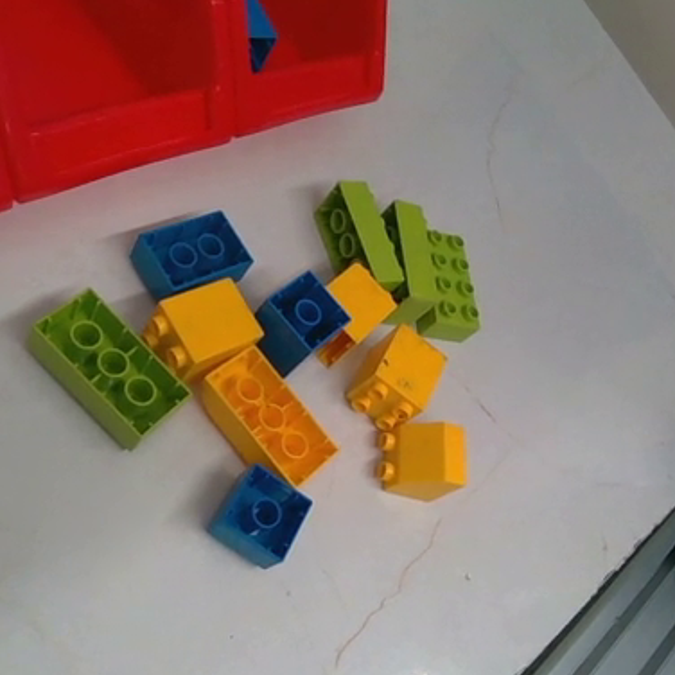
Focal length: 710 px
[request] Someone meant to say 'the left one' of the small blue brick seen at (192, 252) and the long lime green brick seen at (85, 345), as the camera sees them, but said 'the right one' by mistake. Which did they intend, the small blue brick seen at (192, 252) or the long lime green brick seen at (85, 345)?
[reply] The long lime green brick.
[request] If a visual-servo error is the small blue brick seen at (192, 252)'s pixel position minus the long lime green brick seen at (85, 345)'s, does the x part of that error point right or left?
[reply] Right.
